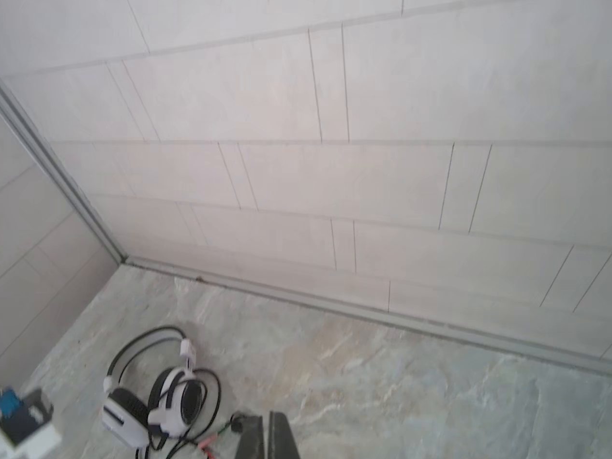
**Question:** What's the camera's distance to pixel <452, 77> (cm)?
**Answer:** 36.7

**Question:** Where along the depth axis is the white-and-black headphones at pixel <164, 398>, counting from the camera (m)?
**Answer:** 0.469

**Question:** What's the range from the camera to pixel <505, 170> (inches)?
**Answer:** 16.3

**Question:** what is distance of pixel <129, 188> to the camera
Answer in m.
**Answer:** 0.684

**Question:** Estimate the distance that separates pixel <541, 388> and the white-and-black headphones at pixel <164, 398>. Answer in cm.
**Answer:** 56.4

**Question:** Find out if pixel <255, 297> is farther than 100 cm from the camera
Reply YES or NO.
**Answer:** NO

